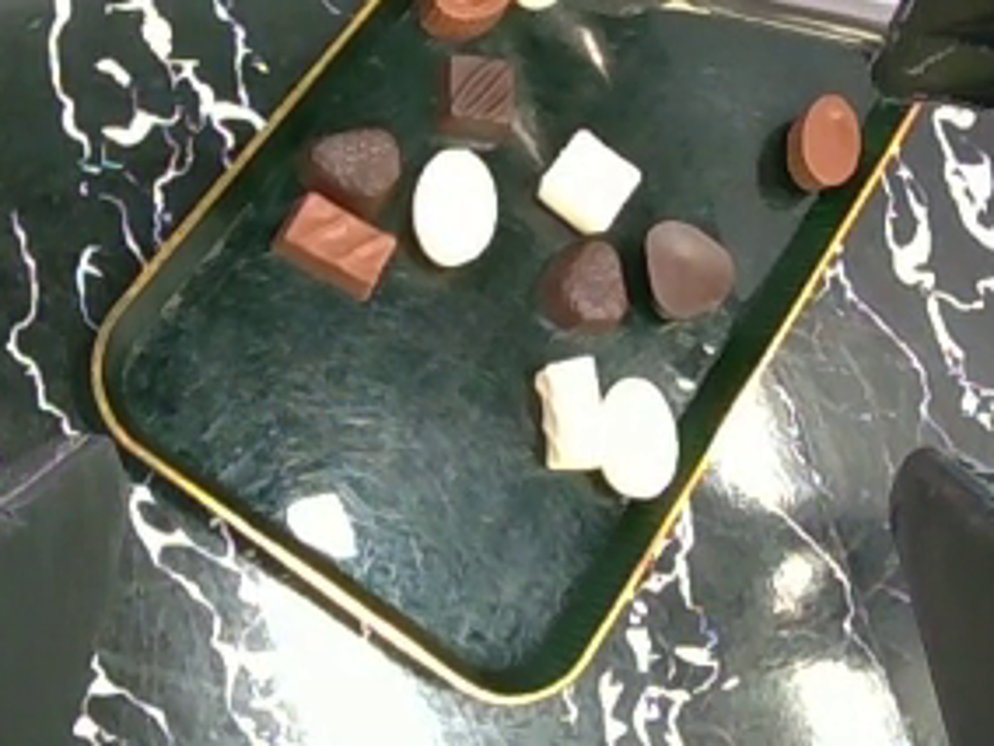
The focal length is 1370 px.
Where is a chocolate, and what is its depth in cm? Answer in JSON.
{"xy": [687, 267], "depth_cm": 47.0}
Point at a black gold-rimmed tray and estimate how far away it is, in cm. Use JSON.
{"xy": [260, 390], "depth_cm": 43.4}
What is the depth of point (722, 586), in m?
0.475
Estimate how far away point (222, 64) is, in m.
0.457
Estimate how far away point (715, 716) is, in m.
0.464
